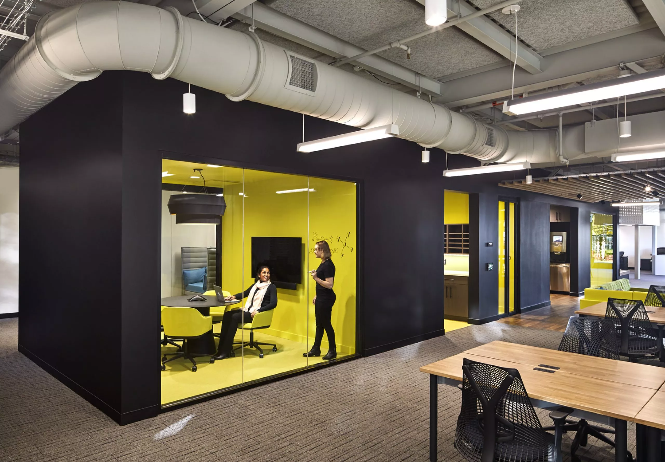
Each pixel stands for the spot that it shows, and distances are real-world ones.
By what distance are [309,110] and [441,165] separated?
4565 millimetres

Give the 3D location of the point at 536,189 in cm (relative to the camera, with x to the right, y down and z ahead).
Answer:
(489, -98, 1095)

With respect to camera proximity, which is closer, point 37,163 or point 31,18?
point 31,18

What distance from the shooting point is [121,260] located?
4.38 meters

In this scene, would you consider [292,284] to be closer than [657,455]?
No

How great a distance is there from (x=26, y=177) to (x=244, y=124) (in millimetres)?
3743

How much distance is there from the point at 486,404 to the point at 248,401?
9.93 ft

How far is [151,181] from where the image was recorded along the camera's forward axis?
4586 millimetres

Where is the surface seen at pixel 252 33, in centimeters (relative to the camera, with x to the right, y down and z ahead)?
(-69, -169, 392)

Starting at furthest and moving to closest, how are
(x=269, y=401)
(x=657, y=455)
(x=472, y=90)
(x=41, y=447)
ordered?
(x=472, y=90)
(x=269, y=401)
(x=41, y=447)
(x=657, y=455)

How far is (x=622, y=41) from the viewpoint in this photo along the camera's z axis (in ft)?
15.8

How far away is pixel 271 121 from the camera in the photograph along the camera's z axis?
5.65m

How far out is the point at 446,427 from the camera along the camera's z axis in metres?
4.37

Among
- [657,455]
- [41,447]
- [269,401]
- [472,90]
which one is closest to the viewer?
[657,455]

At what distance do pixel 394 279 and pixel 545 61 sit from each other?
12.2 feet

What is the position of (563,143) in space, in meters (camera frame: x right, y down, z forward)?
(3.63, -1.38, 7.20)

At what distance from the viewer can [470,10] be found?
4.07 meters

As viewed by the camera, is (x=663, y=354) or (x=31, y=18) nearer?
(x=31, y=18)

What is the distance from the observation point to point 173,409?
15.5ft

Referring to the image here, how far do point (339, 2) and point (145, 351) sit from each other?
378 cm

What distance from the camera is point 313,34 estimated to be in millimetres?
4719

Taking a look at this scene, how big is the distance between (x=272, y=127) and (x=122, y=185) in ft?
6.55

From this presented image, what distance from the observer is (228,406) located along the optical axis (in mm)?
4840
